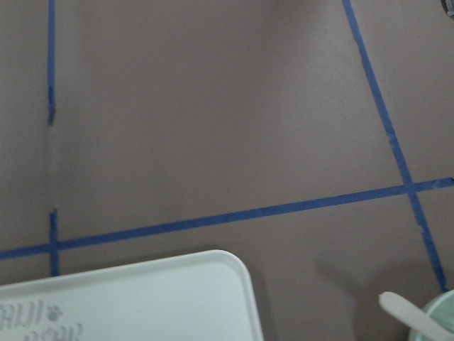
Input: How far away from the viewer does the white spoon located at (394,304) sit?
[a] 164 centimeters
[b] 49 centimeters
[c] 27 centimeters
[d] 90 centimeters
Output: c
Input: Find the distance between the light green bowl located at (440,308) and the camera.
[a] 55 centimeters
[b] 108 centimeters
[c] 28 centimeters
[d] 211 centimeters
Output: c
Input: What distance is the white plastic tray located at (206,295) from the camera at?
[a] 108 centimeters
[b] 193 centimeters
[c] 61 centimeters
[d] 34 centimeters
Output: d
